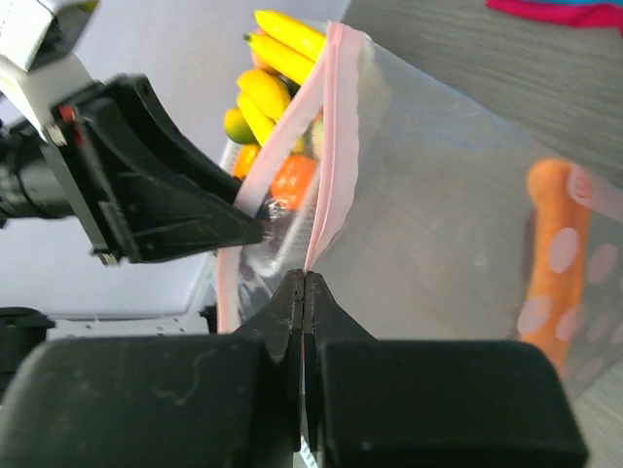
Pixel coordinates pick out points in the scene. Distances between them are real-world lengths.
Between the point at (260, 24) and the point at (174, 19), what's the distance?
around 17.6 cm
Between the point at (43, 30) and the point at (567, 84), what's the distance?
around 43.6 cm
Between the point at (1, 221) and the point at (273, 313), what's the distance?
around 23.1 cm
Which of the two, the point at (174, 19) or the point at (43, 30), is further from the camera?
the point at (174, 19)
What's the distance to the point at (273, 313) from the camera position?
around 9.8 cm
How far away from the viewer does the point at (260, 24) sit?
around 51.4 cm
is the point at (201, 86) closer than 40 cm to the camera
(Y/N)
N
